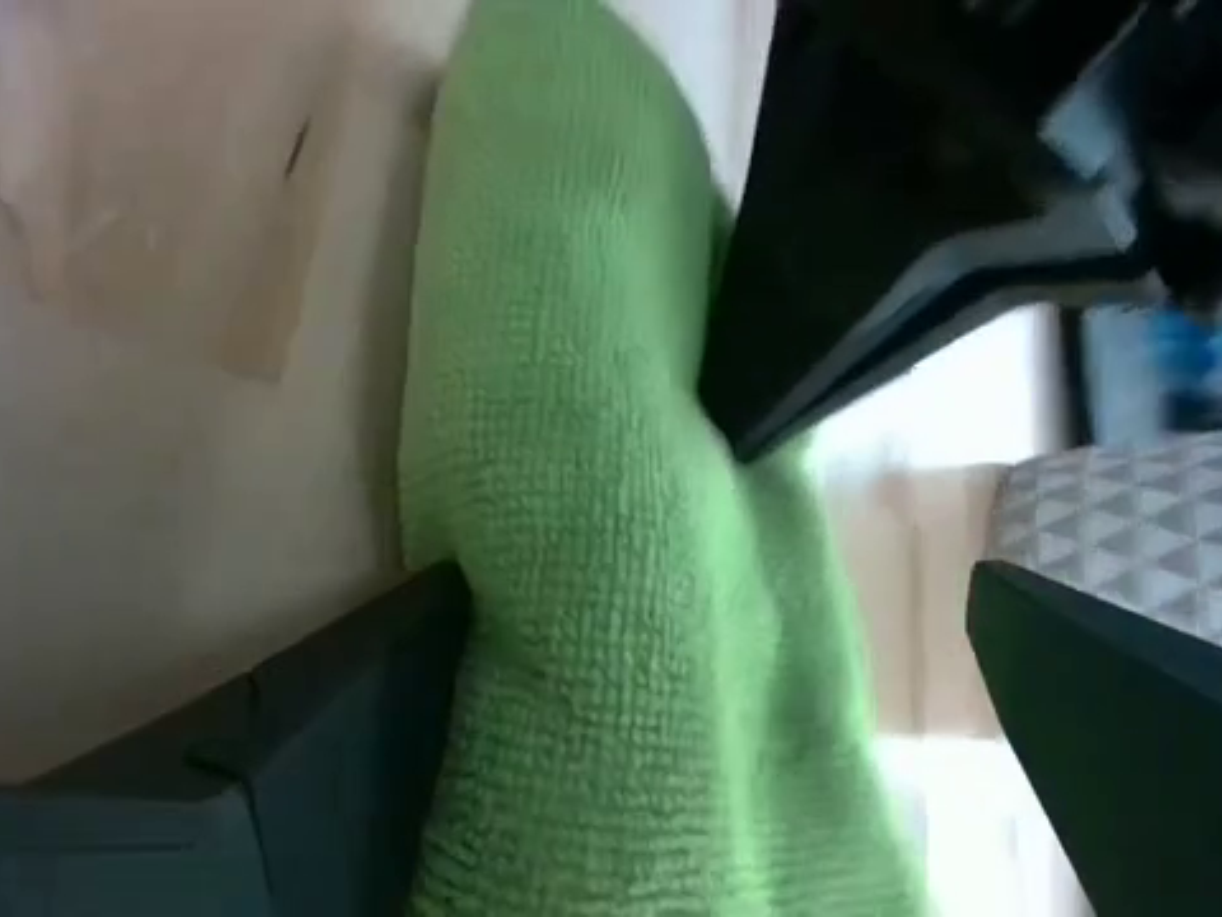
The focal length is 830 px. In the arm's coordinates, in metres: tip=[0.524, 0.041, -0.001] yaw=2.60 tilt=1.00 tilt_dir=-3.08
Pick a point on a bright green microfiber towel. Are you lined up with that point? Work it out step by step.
Bright green microfiber towel: at (660, 780)
Spot straight below the gripper: (727, 601)
Error right in the image ≈ -0.019 m
Error up in the image ≈ -0.019 m
Image right, in the arm's axes = (cos(yaw), sin(yaw)) = (cos(2.60), sin(2.60)) = (-0.857, 0.516)
Image up, in the arm's axes = (-sin(yaw), cos(yaw)) = (-0.516, -0.857)
Move = error right × image right + error up × image up = -0.019 × (-0.857, 0.516) + (-0.019) × (-0.516, -0.857) = (0.026, 0.006) m
New position = tip + move = (0.524, 0.041) + (0.026, 0.006) = (0.550, 0.047) m
Distance to move = √(0.026² + 0.006²) = 0.027 m
Lined up (within 0.02 m)? 0.027 ≥ 0.02, so no
